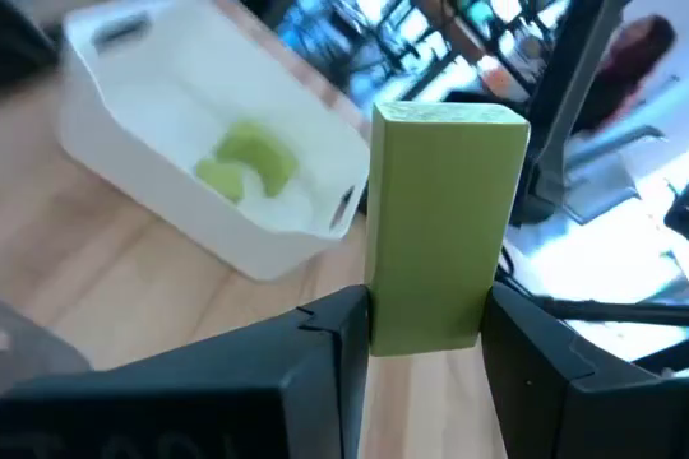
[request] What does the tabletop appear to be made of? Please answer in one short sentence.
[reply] The tabletop appears to be made of wood.
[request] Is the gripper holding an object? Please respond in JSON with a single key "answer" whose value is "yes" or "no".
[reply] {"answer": "yes"}
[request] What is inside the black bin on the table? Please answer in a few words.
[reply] The bin is white; it holds green objects.
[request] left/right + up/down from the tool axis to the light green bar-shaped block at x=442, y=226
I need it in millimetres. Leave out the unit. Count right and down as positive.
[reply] (2, -26)
